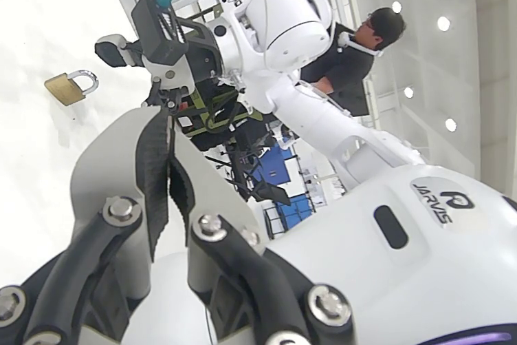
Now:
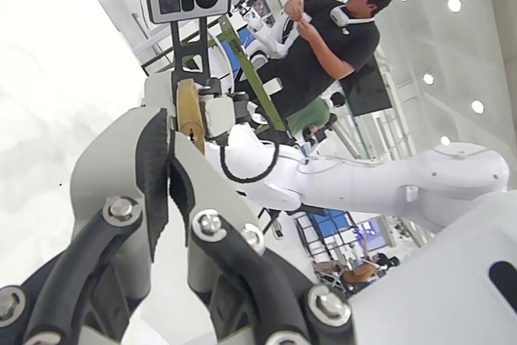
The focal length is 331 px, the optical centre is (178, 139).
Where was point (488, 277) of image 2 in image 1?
[372, 216]
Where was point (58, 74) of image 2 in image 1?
[70, 33]
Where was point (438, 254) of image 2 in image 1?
[345, 202]
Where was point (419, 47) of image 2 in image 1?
[404, 59]
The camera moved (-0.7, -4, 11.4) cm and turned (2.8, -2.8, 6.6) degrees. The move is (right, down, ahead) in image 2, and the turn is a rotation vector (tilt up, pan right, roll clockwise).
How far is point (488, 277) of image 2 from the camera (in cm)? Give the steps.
Same point in image 1: (372, 216)
Lens distortion: too large to triangulate
Estimated depth ≈ 28.5 cm
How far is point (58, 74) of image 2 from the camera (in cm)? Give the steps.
Same point in image 1: (70, 33)
Lens distortion: small
Corrected for the turn = (70, 33) rotated by (-2.8, 2.8, -6.6) degrees = (79, 64)
Disparity in x = 79 − 58 = 21 px
Pixels from centre = 79 − 178 = -99 px
Depth = (focal length × move right − pixels from centre × move ahead) / disparity = (331 × (-0.7) − (-99) × 11.4) / 21 = (-231.7 − (-1128.6)) / 21 = 896.9 / 21 = 42.7 cm
